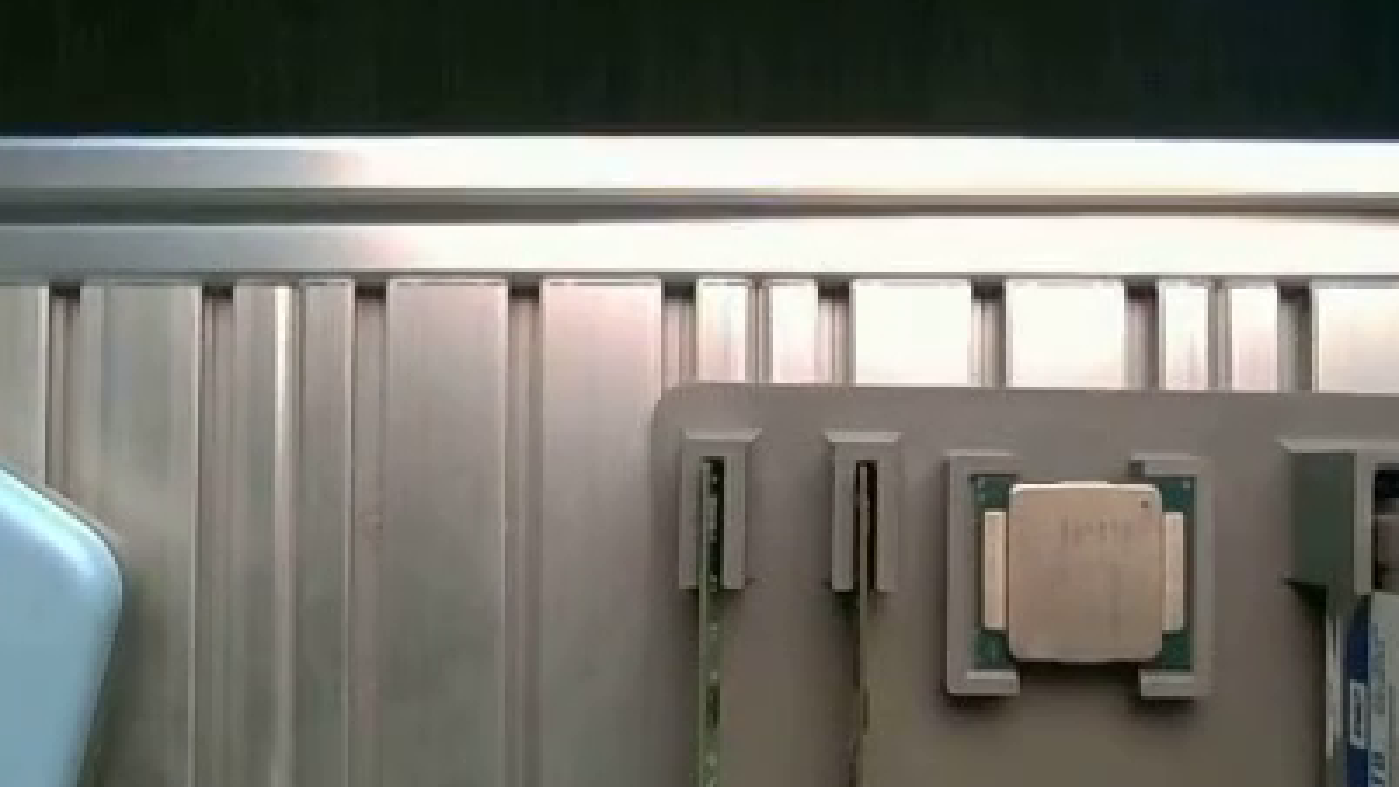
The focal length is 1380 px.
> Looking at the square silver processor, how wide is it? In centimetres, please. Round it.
Somewhere near 4 cm.
